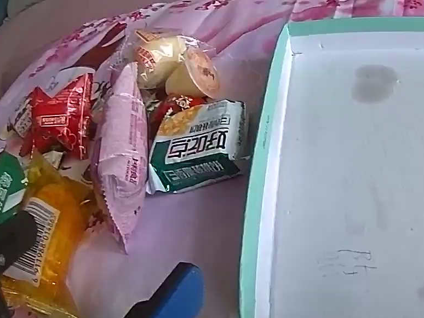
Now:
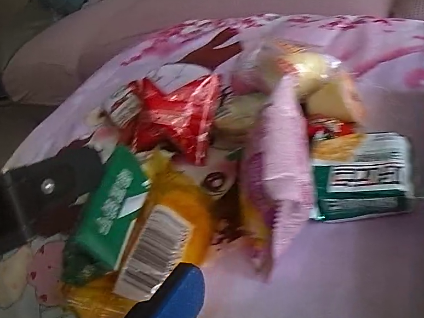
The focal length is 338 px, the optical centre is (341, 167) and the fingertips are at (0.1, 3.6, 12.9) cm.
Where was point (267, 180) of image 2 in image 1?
[100, 162]
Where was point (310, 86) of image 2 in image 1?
[167, 69]
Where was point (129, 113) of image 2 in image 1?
[28, 122]
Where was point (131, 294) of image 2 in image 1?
[19, 276]
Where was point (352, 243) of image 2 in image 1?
[194, 210]
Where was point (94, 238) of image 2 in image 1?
out of view
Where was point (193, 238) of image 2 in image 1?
[59, 222]
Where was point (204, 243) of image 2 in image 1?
[75, 227]
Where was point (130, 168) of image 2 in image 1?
[11, 169]
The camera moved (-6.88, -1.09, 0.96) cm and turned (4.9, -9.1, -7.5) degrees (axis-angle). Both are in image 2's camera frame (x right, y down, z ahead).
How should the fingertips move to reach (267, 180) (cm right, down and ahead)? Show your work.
In image 1: (100, 162)
Lens distortion: too large to triangulate
Estimated depth ≈ 15.8 cm
Right of the camera = (x - centre x) × depth / focal length = (267 - 341) × 15.8 / 338 = -3.5 cm
Down from the camera = (y - centre y) × depth / focal length = (180 - 167) × 15.8 / 338 = 0.6 cm
Offset = (right, down, depth) - fingertips = (-3.5, 0.6, 15.8) - (0.1, 3.6, 12.9) = (-3.6, -3.0, 2.9) cm
Between the fingers? no
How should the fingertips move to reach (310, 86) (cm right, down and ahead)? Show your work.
In image 1: (167, 69)
Lens distortion: too large to triangulate
Estimated depth ≈ 26.4 cm
Right of the camera = (x - centre x) × depth / focal length = (310 - 341) × 26.4 / 338 = -2.4 cm
Down from the camera = (y - centre y) × depth / focal length = (86 - 167) × 26.4 / 338 = -6.3 cm
Offset = (right, down, depth) - fingertips = (-2.4, -6.3, 26.4) - (0.1, 3.6, 12.9) = (-2.5, -9.9, 13.5) cm
Between the fingers? no
